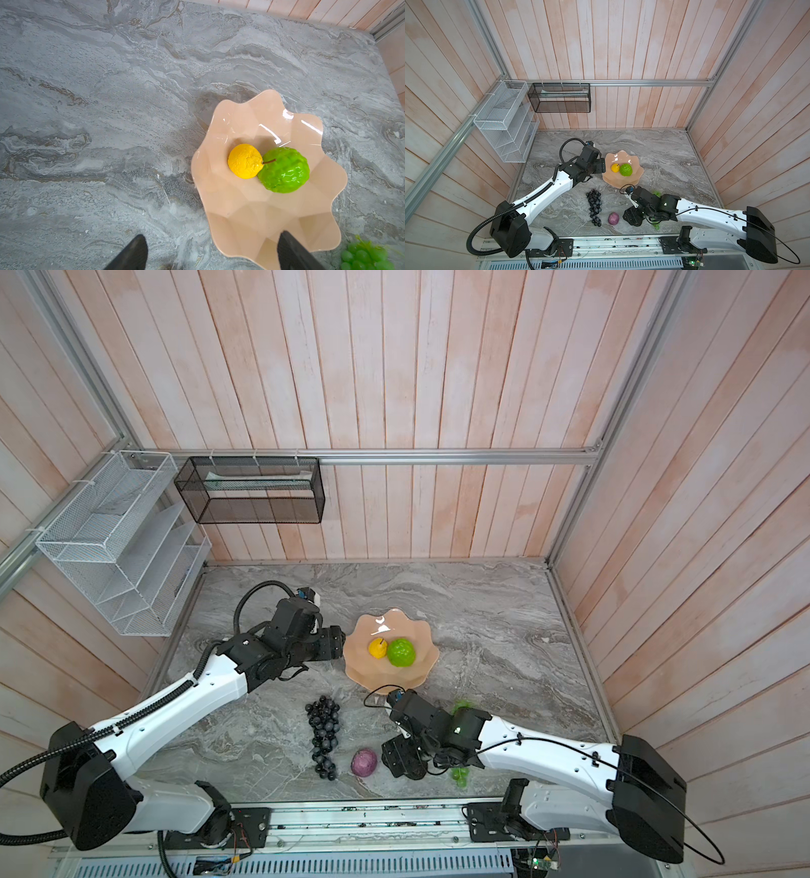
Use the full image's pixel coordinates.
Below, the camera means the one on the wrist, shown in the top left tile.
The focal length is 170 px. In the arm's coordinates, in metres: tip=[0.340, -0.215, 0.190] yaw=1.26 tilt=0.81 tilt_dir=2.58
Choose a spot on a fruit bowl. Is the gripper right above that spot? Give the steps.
Fruit bowl: pixel (250, 219)
Spot straight below the gripper: (181, 219)
Gap right in the image ≈ 0.107 m
Gap up in the image ≈ -0.002 m
Image right, in the arm's axes = (cos(yaw), sin(yaw)) = (cos(1.26), sin(1.26)) = (0.306, 0.952)
Image up, in the arm's axes = (-sin(yaw), cos(yaw)) = (-0.952, 0.306)
Move = gap right × image right + gap up × image up = 0.107 × (0.306, 0.952) + (-0.002) × (-0.952, 0.306) = (0.035, 0.101) m
Goal = tip + move = (0.340, -0.215) + (0.035, 0.101) = (0.375, -0.114) m
Distance to move = √(0.035² + 0.101²) = 0.107 m
Lined up (within 0.02 m)? 0.107 ≥ 0.02, so no
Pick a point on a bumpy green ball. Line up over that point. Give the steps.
Bumpy green ball: pixel (284, 169)
Spot straight below the gripper: (181, 219)
Gap right in the image ≈ 0.139 m
Gap up in the image ≈ 0.064 m
Image right, in the arm's axes = (cos(yaw), sin(yaw)) = (cos(1.26), sin(1.26)) = (0.306, 0.952)
Image up, in the arm's axes = (-sin(yaw), cos(yaw)) = (-0.952, 0.306)
Move = gap right × image right + gap up × image up = 0.139 × (0.306, 0.952) + 0.064 × (-0.952, 0.306) = (-0.018, 0.152) m
Goal = tip + move = (0.340, -0.215) + (-0.018, 0.152) = (0.322, -0.063) m
Distance to move = √((-0.018)² + 0.152²) = 0.153 m
Lined up before the move (within 0.02 m)? 0.153 ≥ 0.02, so no
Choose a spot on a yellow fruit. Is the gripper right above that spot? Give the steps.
Yellow fruit: pixel (245, 161)
Spot straight below the gripper: (181, 219)
Gap right in the image ≈ 0.084 m
Gap up in the image ≈ 0.076 m
Image right, in the arm's axes = (cos(yaw), sin(yaw)) = (cos(1.26), sin(1.26)) = (0.306, 0.952)
Image up, in the arm's axes = (-sin(yaw), cos(yaw)) = (-0.952, 0.306)
Move = gap right × image right + gap up × image up = 0.084 × (0.306, 0.952) + 0.076 × (-0.952, 0.306) = (-0.047, 0.103) m
Goal = tip + move = (0.340, -0.215) + (-0.047, 0.103) = (0.293, -0.112) m
Distance to move = √((-0.047)² + 0.103²) = 0.113 m
Lined up (within 0.02 m)? 0.113 ≥ 0.02, so no
